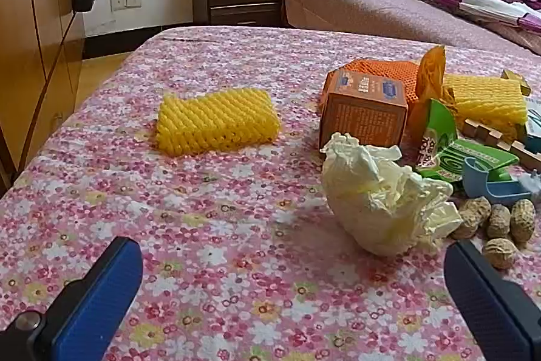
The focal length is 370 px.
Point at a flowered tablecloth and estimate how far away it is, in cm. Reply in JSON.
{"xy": [240, 341], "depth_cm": 12.8}
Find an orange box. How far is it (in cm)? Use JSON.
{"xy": [361, 110], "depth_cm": 21.5}
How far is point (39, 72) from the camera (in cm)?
72.7
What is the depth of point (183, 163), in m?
0.223
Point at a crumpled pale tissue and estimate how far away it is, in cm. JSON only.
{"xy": [382, 202], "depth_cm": 15.3}
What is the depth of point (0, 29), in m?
0.457
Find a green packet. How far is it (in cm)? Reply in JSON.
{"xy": [446, 141], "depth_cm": 24.5}
